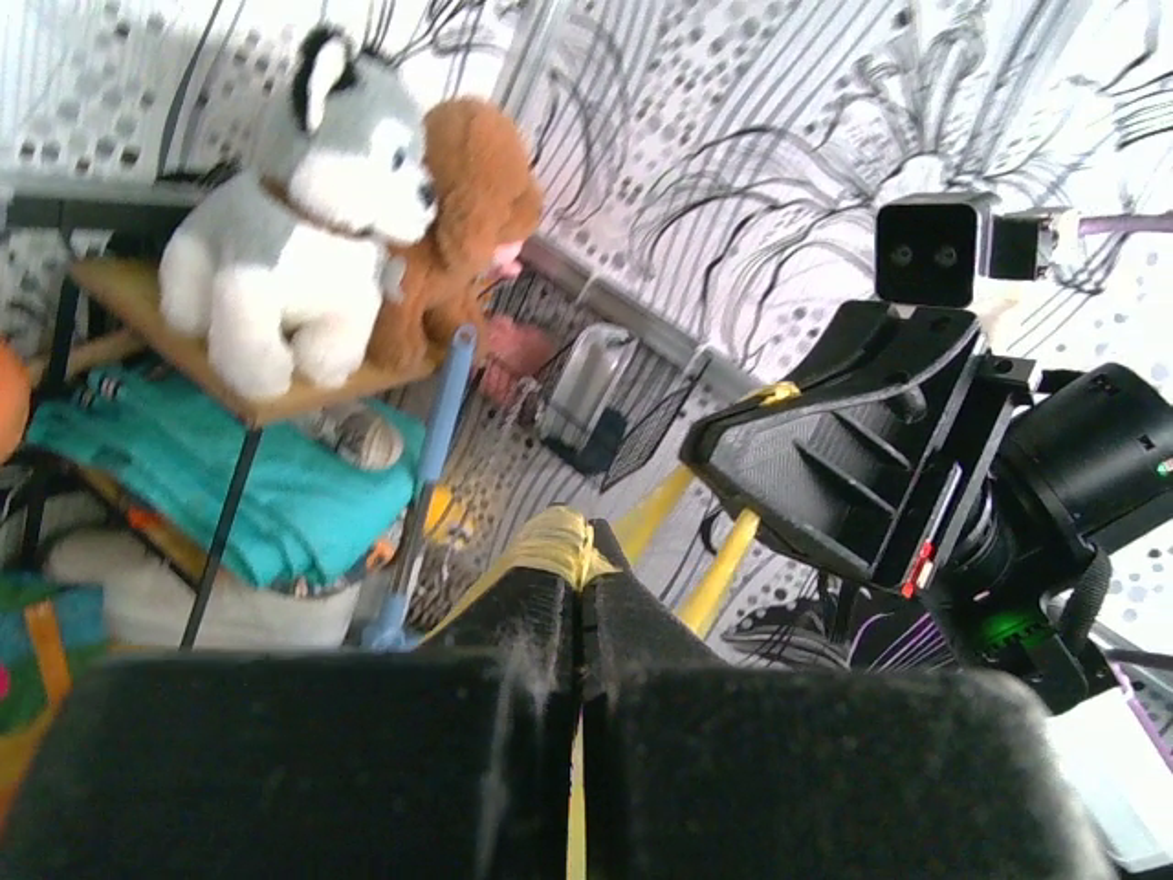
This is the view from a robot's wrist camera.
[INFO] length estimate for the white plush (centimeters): 22.5
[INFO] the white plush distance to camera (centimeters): 47.0
